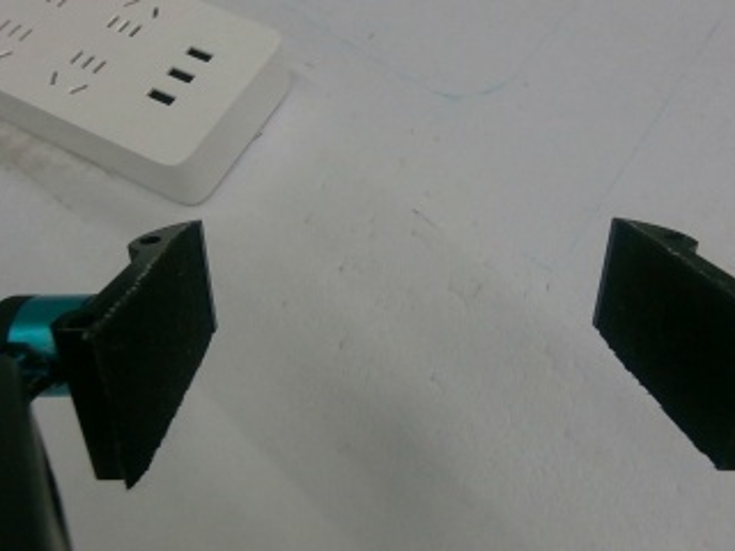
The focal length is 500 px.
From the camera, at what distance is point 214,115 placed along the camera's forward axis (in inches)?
8.12

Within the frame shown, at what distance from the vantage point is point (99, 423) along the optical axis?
71 millimetres

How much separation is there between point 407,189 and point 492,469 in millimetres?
123

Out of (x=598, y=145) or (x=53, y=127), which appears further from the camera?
(x=598, y=145)

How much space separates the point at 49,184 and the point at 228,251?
0.300ft

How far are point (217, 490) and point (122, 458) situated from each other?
114 millimetres

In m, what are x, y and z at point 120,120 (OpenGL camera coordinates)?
(-0.102, 0.064, -0.204)

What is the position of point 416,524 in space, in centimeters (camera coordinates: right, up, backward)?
(1.7, -8.6, -17.1)

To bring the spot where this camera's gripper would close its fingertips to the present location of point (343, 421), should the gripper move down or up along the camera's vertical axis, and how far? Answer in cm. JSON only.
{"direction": "down", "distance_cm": 4.8}

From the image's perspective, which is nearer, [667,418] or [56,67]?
[667,418]

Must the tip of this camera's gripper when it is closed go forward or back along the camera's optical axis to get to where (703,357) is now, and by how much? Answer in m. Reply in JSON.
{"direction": "back", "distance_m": 0.032}

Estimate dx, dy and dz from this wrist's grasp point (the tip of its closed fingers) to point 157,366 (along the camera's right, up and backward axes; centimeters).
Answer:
(-4.3, -0.9, 2.9)

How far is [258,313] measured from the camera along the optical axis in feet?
0.66

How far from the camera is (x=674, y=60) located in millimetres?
268

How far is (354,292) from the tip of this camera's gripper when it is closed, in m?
0.10

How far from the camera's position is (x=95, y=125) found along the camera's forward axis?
20.3 centimetres

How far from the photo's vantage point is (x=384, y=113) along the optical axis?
0.811 feet

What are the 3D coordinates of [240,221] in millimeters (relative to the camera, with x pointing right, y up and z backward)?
(-56, 24, -219)

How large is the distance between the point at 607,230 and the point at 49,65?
0.26 metres

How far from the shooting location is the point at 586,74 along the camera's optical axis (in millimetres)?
262

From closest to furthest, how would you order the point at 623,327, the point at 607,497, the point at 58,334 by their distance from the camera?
the point at 58,334, the point at 623,327, the point at 607,497

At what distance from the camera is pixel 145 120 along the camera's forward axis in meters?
0.20

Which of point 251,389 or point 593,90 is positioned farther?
point 593,90

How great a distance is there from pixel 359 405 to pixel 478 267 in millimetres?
77

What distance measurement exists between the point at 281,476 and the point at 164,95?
162 mm

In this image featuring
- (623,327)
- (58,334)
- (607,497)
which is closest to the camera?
(58,334)

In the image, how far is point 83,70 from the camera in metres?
0.21
